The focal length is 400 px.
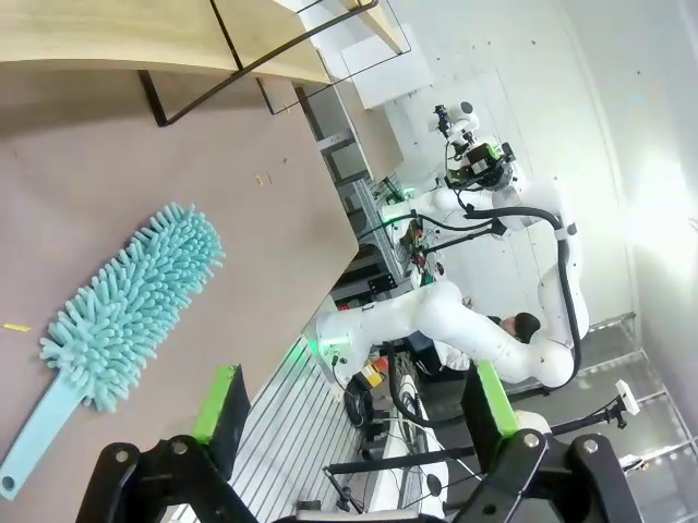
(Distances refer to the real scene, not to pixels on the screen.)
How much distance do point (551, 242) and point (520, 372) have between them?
2.81 m

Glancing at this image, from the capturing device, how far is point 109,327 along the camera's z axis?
0.35m

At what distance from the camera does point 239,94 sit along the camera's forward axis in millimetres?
770

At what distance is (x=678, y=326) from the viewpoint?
2.32 metres

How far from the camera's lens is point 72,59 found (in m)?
0.22

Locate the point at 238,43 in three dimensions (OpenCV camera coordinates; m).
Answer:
(-0.157, -0.315, 0.479)

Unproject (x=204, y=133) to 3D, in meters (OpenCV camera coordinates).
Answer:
(-0.252, -0.232, 0.628)

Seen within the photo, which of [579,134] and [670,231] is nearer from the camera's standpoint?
[670,231]

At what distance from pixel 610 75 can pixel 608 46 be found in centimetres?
26.1

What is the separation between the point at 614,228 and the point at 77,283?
152.38 inches

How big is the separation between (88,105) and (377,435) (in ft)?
3.71

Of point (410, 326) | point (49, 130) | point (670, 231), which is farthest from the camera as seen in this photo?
point (670, 231)

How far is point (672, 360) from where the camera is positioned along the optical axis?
2.51 meters

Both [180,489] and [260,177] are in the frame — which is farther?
[260,177]

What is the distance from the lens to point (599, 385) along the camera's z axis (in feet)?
9.59

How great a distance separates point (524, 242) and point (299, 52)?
3198 mm

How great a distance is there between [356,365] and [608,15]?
2756 mm

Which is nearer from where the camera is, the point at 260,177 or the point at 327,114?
the point at 260,177

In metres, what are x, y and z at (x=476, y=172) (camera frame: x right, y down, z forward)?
(0.268, -0.203, 0.803)

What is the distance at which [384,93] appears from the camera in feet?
7.08

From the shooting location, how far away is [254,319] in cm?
62.7

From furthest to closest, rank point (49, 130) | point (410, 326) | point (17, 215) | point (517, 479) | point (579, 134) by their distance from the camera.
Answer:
point (579, 134) → point (410, 326) → point (49, 130) → point (17, 215) → point (517, 479)

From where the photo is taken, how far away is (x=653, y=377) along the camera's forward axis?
8.796 feet
